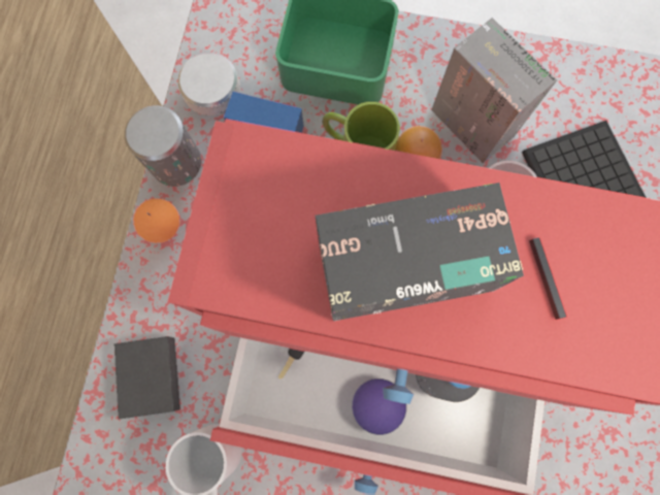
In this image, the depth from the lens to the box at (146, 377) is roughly 28 inches.
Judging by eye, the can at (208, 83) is 32 inches from the camera.
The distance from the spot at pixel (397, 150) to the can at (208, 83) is 11 inches.
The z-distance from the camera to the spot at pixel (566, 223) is 18 inches.
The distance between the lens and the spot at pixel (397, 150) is 30 inches.
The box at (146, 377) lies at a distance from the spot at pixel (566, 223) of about 21 inches.
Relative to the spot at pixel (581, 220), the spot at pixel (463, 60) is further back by 9 inches.
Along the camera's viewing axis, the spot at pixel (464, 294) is 16 inches out.
